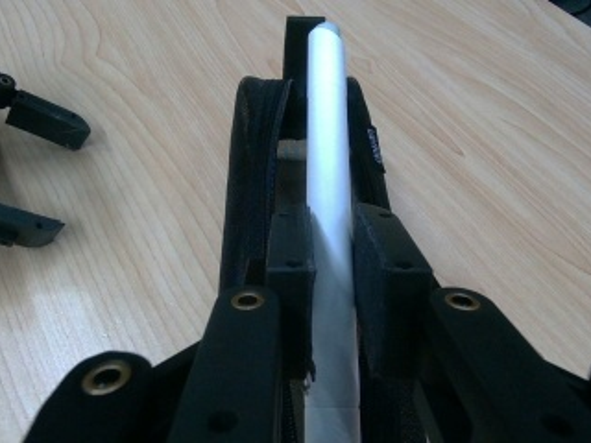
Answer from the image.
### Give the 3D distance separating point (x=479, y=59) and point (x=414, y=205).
~15.1 cm.

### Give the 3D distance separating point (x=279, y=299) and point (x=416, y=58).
~28.5 cm.

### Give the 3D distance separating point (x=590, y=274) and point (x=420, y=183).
~10.2 cm.

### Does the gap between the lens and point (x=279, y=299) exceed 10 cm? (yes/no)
No.

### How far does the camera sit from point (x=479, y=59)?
~30.6 cm.

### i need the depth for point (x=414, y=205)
~23.6 cm.

